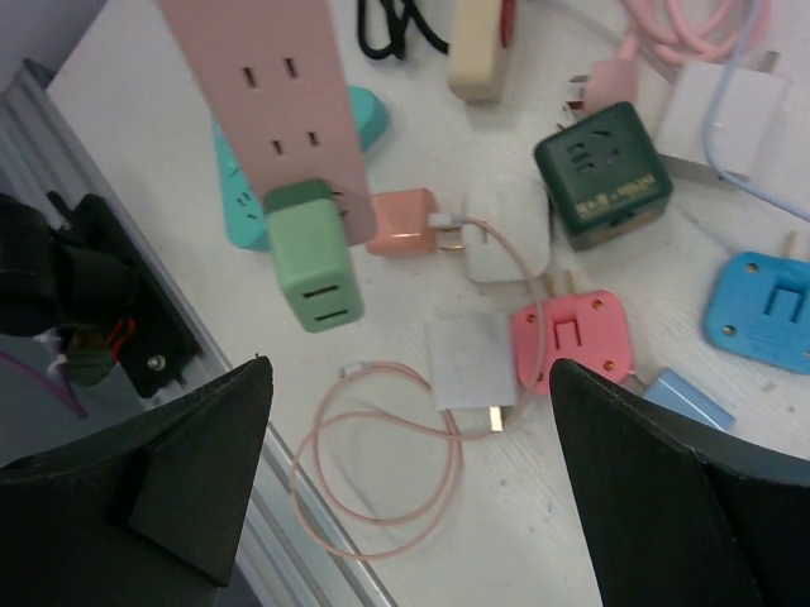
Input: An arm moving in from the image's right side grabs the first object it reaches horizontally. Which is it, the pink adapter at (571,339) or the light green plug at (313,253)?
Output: the pink adapter
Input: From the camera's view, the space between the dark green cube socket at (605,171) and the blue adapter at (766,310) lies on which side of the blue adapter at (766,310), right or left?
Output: left
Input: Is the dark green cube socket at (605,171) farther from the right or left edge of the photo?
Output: left
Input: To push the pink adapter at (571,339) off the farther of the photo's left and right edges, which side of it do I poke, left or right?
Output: right
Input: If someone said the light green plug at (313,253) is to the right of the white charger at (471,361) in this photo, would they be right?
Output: no
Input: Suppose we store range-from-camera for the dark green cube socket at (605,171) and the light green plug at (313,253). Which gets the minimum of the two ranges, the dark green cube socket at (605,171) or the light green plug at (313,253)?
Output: the light green plug
